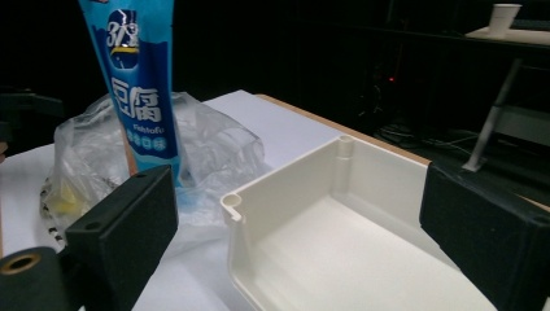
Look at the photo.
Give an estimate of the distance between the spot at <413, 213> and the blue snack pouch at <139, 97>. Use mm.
318 millimeters.

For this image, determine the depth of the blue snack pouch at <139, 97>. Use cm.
28.0 centimeters.

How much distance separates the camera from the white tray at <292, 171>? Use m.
0.309 meters.

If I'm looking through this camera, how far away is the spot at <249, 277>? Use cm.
27.0 centimeters.

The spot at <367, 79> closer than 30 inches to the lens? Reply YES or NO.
NO.

